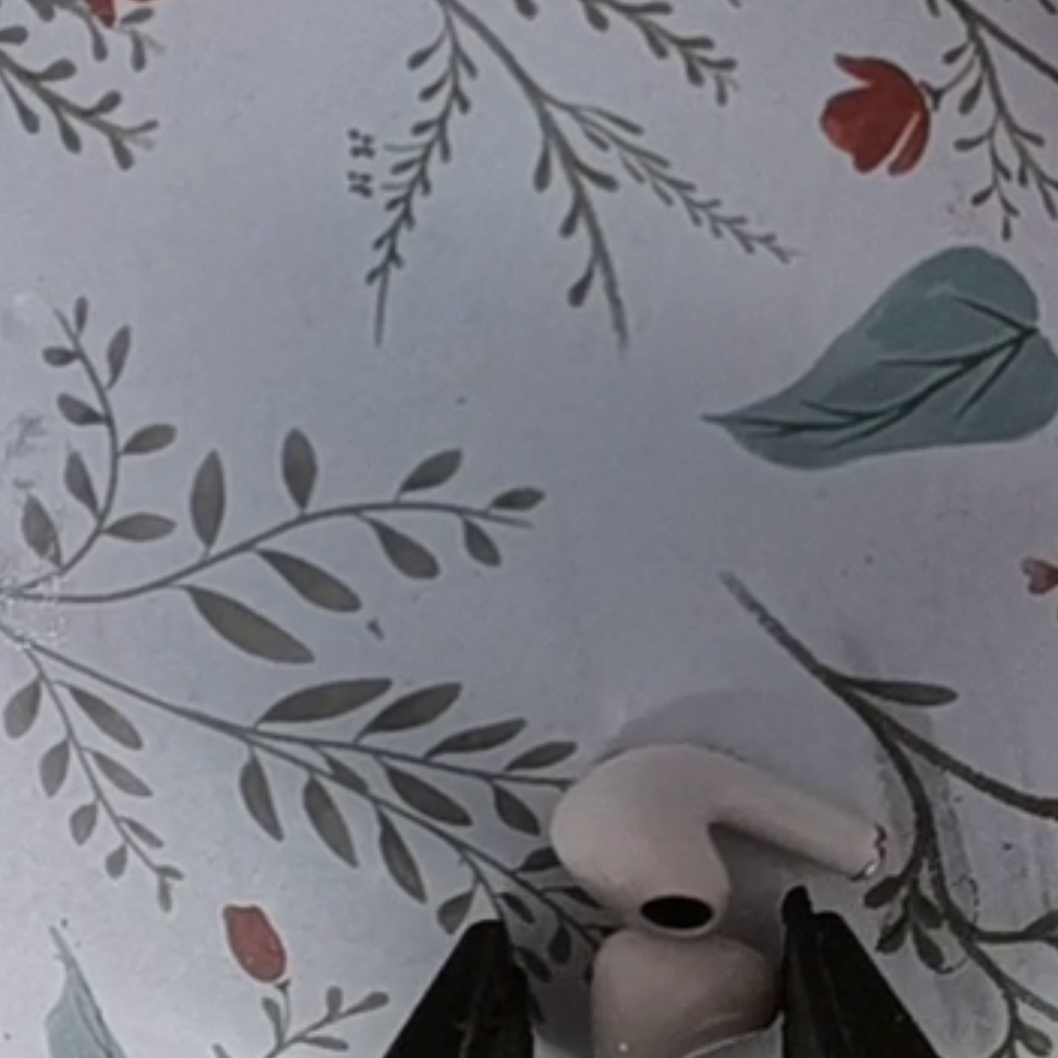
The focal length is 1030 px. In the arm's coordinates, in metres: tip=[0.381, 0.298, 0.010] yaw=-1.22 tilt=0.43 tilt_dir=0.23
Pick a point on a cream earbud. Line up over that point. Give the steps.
Cream earbud: at (631, 824)
Spot straight below the gripper: (653, 959)
Error right in the picture ≈ -0.002 m
Error up in the picture ≈ 0.019 m
Picture right, in the arm's axes = (cos(yaw), sin(yaw)) = (cos(-1.22), sin(-1.22)) = (0.344, -0.939)
Picture up, in the arm's axes = (-sin(yaw), cos(yaw)) = (0.939, 0.344)
Move = error right · picture right + error up · picture up = -0.002 · (0.344, -0.939) + 0.019 · (0.939, 0.344) = (0.017, 0.008) m
New position = tip + move = (0.381, 0.298) + (0.017, 0.008) = (0.398, 0.306) m
Distance to move = √(0.017² + 0.008²) = 0.019 m
Lined up before the move (within 0.02 m)? 0.019 < 0.02, so yes
